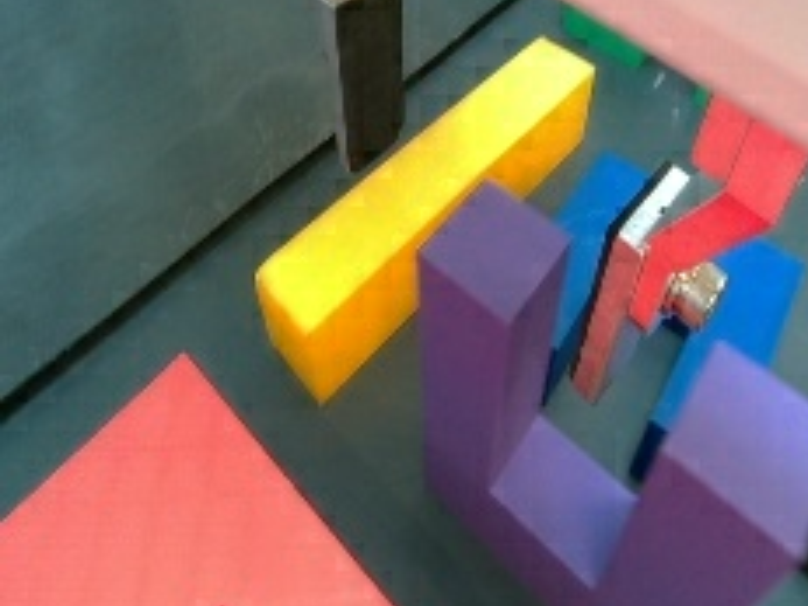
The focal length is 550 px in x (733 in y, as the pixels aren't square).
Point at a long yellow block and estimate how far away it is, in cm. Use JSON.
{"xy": [348, 281], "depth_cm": 22.4}
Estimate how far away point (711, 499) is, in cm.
11.4
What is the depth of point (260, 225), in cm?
29.4
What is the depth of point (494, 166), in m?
0.27
